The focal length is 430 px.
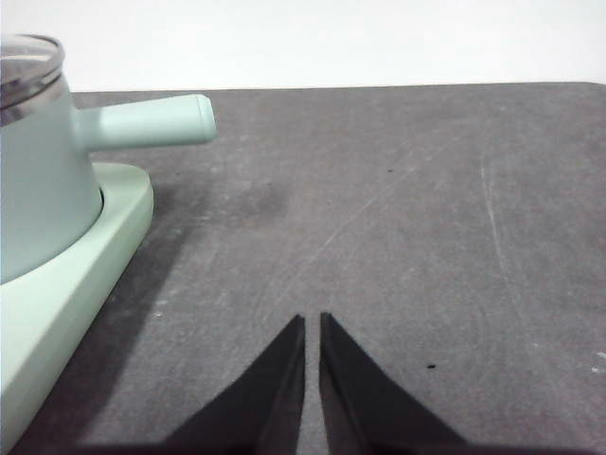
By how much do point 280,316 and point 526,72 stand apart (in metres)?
0.595

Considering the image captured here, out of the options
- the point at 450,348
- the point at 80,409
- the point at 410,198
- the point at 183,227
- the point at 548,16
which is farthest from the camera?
the point at 548,16

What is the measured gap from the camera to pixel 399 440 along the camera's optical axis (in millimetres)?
66

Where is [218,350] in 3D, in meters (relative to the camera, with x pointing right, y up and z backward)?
(-0.056, -0.076, -0.261)

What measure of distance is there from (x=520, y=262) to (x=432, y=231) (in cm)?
6.9

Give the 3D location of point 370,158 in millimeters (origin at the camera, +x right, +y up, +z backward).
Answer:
(67, 75, -473)

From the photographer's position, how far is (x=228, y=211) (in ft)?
1.276

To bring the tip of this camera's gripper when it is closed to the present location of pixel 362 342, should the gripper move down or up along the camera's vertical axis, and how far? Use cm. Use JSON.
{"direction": "down", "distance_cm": 4.2}

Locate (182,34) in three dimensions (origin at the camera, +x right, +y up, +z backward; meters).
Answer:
(-0.194, 0.290, -0.649)

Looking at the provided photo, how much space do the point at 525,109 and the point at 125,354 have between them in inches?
22.31

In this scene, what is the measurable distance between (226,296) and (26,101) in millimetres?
163

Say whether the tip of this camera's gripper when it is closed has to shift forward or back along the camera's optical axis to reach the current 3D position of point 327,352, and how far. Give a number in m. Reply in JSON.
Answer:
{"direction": "back", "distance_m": 0.025}

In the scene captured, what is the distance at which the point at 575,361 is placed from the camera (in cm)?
24.8

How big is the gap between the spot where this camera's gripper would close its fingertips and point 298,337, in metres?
0.019

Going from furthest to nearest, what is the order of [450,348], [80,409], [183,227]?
1. [183,227]
2. [450,348]
3. [80,409]

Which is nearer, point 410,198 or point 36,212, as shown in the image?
point 36,212

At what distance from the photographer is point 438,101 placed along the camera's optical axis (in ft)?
2.020

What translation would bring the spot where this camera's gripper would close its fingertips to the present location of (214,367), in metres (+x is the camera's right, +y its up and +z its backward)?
(-0.057, -0.053, -0.128)

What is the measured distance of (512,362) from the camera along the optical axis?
0.249 m

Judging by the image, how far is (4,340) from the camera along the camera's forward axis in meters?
0.199

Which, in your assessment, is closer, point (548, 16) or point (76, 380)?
point (76, 380)

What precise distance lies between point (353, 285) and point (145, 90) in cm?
55.6

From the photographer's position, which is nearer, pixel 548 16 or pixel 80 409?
pixel 80 409

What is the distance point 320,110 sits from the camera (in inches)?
23.58

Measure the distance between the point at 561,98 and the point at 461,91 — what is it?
137mm

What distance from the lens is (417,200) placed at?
1.306 feet

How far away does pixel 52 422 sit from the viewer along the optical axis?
0.224 m
